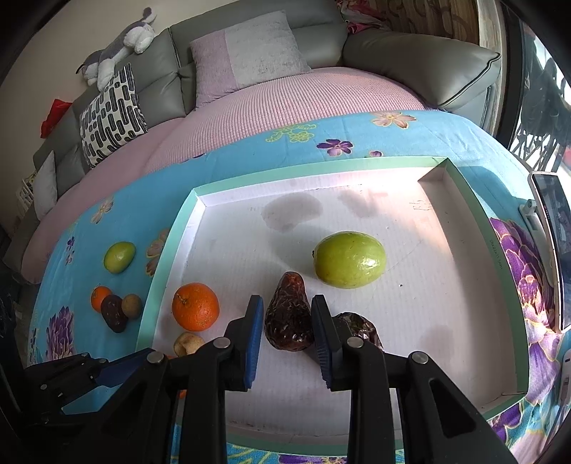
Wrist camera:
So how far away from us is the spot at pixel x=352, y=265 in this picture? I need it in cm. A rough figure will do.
13

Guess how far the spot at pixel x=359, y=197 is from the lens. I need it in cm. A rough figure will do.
20

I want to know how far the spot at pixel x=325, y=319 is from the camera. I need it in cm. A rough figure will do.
10

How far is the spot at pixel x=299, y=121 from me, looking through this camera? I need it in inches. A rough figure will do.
14

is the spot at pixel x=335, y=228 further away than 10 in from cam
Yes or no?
No

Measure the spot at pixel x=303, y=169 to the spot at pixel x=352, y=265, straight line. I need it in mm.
120

